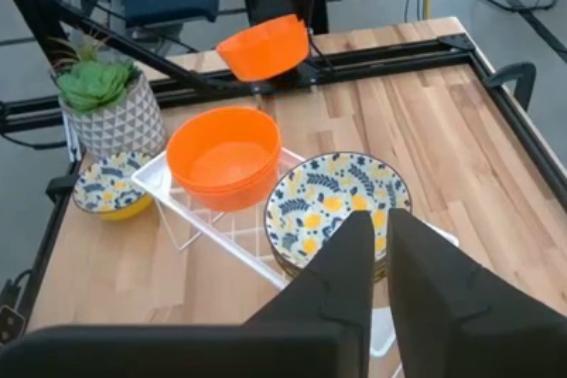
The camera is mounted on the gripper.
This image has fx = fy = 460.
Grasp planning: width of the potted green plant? 12.6 centimetres
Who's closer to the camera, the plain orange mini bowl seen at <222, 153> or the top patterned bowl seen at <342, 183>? The top patterned bowl
